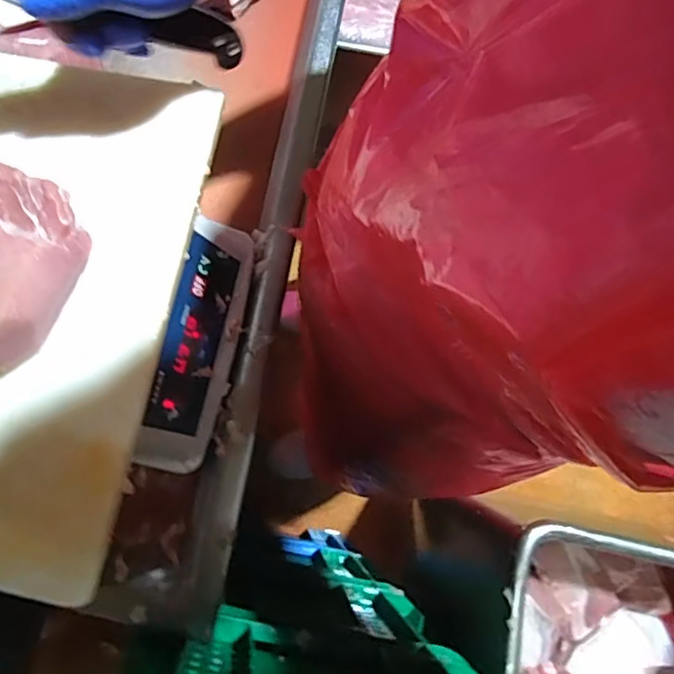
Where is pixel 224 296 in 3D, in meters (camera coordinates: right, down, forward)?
(-0.109, -0.040, 0.508)

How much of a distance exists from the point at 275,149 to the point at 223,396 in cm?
28.1

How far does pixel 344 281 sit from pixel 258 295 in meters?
0.213

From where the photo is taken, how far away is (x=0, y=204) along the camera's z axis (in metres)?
0.321

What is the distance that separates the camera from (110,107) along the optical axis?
15.37 inches

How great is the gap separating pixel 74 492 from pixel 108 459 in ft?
0.091

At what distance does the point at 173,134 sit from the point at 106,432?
226 millimetres

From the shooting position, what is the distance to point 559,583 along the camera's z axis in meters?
0.986

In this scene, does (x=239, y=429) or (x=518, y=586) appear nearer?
(x=239, y=429)

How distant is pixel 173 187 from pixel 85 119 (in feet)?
0.294

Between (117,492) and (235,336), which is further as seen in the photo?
(235,336)

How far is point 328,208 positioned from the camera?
367 mm

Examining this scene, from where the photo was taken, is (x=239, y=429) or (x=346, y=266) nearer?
(x=346, y=266)

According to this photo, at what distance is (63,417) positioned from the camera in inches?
13.94

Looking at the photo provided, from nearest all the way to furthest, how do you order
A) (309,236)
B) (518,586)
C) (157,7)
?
(157,7) < (309,236) < (518,586)

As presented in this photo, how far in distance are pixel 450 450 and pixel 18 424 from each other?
299mm

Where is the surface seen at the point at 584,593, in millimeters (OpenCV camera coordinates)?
(355, 372, 977)

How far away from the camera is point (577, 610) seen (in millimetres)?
971

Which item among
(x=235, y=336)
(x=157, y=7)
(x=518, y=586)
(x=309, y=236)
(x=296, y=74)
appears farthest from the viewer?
(x=518, y=586)

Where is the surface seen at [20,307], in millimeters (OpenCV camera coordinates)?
(-192, -18, 308)

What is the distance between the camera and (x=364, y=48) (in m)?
0.823

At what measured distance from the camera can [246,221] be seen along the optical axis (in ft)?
1.938

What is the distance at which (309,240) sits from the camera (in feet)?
1.312
